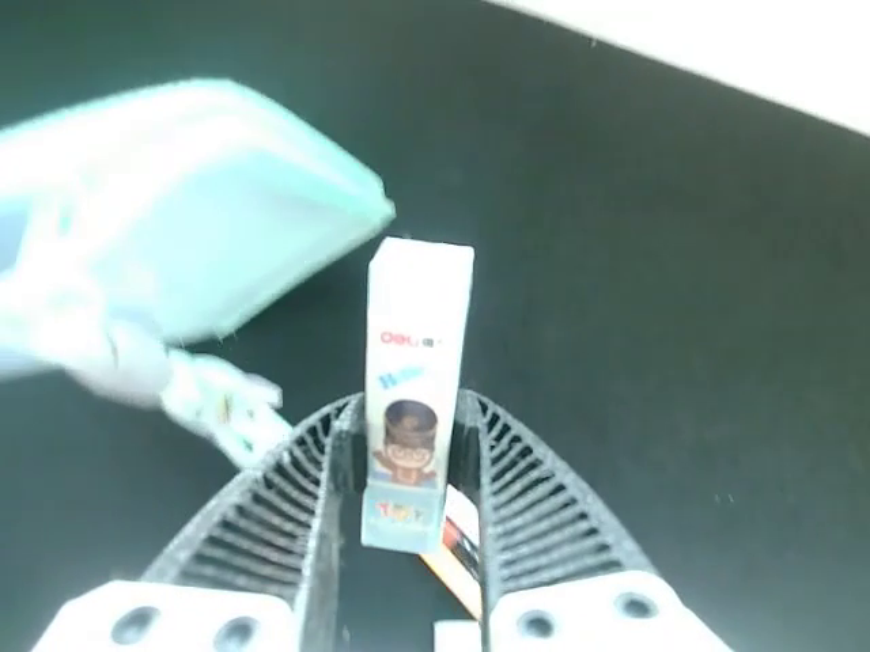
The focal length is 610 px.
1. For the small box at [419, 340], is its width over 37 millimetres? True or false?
false
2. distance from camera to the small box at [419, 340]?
Depth: 11.7 centimetres.
